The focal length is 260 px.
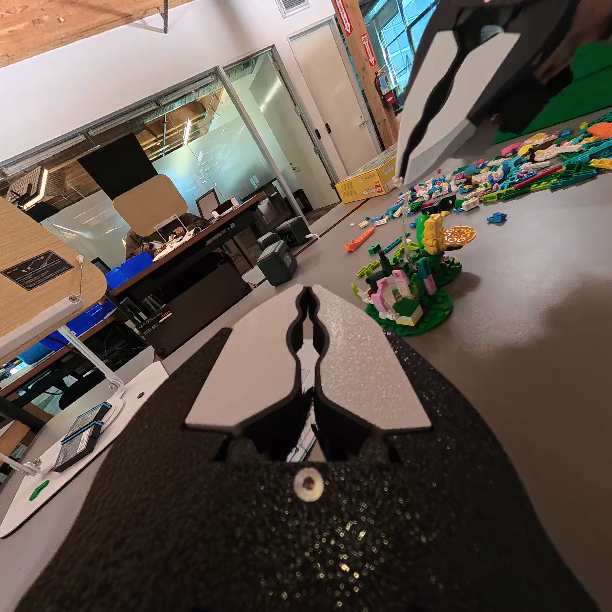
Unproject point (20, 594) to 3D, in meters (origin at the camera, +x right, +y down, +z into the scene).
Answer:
(-0.226, 0.229, 0.203)

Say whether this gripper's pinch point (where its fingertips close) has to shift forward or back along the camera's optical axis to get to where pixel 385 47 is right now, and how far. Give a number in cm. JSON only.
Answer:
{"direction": "forward", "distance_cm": 467.4}

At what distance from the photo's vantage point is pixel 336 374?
0.077 meters

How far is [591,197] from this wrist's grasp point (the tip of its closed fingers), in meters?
0.282

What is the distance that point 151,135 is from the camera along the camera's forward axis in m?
3.311

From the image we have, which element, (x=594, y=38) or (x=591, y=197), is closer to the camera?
(x=594, y=38)

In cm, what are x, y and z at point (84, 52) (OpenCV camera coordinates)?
(-239.0, -273.4, 277.2)

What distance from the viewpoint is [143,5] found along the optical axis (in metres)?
2.900

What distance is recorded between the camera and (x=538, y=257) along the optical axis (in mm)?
205

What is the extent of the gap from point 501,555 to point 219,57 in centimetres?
486.4

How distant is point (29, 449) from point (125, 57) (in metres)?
4.263

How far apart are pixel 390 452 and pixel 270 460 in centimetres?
14.5

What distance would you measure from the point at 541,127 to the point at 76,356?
2083mm

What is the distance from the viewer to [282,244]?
0.489 m

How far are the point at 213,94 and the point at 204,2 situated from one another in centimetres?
93.0

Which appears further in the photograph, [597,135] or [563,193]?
[597,135]

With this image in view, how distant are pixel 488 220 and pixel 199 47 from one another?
15.243 feet

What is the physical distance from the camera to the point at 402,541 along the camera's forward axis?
1.68 inches

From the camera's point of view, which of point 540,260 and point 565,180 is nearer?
point 540,260

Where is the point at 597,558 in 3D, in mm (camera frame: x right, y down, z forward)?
(97, 84, 86)

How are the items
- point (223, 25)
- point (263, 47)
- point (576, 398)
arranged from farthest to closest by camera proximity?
1. point (263, 47)
2. point (223, 25)
3. point (576, 398)

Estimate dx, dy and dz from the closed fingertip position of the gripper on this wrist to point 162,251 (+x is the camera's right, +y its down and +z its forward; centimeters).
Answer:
(-98.5, -36.2, 162.0)

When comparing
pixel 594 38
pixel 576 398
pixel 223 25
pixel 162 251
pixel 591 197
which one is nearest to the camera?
pixel 576 398

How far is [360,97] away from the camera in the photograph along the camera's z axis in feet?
14.882

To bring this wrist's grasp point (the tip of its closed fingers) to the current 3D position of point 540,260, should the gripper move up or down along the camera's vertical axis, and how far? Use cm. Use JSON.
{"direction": "up", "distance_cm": 2.6}

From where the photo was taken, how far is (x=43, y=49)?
259.2 centimetres

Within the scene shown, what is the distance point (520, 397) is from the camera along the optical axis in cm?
13.4
